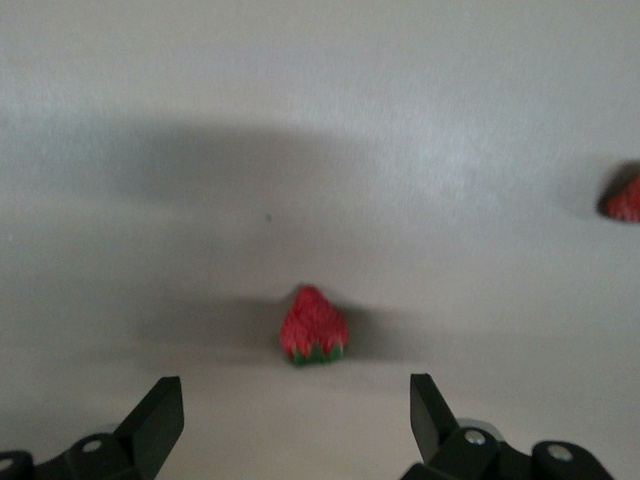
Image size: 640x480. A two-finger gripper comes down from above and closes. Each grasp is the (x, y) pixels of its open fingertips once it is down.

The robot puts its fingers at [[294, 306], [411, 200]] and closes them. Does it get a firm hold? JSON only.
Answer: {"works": false, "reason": "finger_hits_object"}

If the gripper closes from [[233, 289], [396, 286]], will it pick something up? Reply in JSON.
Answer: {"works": false, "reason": "slips"}

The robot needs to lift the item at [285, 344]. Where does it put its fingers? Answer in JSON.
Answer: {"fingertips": [[260, 322], [368, 328]]}

